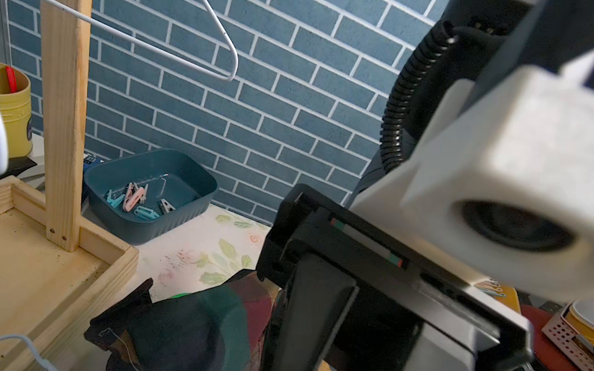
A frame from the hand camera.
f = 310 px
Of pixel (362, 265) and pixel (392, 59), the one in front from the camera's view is pixel (362, 265).
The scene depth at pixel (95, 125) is 0.657 m.
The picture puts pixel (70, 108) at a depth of 0.327 m.
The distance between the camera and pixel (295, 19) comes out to 0.586 m.
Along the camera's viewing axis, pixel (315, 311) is 0.109 m out.
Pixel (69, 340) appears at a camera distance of 0.338 m.
